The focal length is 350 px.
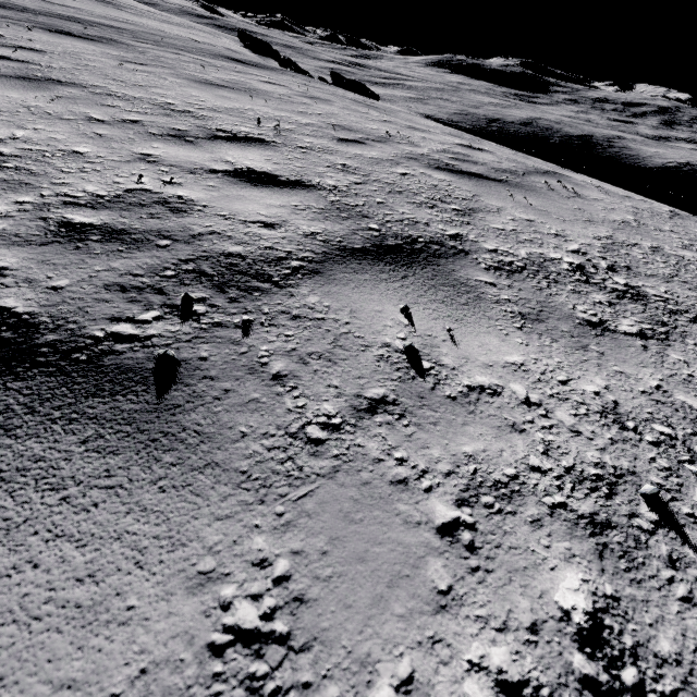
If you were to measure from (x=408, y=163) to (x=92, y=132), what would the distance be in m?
2.66

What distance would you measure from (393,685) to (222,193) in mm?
2189

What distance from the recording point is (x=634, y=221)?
11.2ft

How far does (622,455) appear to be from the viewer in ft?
3.36

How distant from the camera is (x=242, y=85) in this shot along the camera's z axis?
221 inches

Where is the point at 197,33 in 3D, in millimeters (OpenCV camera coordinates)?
(-7818, -16341, 18062)

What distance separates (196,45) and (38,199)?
13.1 metres

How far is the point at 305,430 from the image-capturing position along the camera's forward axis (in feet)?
2.92

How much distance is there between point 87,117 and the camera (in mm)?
2686

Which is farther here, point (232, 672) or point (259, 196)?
point (259, 196)

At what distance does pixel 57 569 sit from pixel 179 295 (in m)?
0.84

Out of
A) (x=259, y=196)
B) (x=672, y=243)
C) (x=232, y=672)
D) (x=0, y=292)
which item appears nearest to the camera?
(x=232, y=672)

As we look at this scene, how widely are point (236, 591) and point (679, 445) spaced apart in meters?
1.34

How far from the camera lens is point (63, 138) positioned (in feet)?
7.26

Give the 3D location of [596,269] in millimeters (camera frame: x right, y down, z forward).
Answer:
(1554, -495, 2186)

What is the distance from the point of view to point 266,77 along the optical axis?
23.8 ft

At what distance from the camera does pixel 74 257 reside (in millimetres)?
1271

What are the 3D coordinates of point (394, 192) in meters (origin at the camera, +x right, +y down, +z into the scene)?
(0.35, -1.20, 2.67)

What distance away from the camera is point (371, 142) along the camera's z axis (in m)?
4.06

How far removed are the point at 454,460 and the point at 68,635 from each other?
809 mm

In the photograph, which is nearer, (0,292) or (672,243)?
(0,292)

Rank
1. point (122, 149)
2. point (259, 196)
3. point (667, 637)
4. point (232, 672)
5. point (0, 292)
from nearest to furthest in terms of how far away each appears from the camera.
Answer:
point (232, 672) < point (667, 637) < point (0, 292) < point (259, 196) < point (122, 149)

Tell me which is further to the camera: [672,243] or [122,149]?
[672,243]
